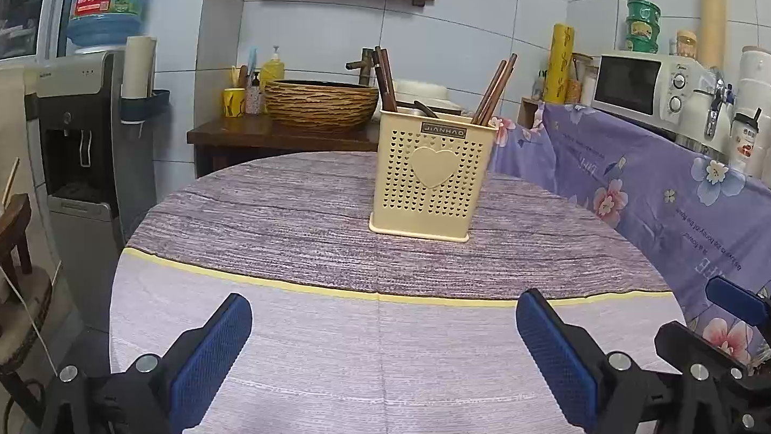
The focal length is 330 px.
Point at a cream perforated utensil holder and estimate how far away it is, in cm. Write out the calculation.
Position in the image: (432, 162)
Opposite edges: (377, 170), (482, 181)
Size in pixels = √((482 − 377)² + (181 − 170)²) = 106 px
True size ≈ 13.0 cm
Distance = focal length × true size / size in pixels = 330 × 13.0 / 106 = 40.5 cm
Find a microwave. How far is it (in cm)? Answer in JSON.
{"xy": [640, 87], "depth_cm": 78.8}
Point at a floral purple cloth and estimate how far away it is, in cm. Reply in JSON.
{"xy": [658, 196], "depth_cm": 62.8}
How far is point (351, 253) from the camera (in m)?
0.367
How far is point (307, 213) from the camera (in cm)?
44.5
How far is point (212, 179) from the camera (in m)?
0.508
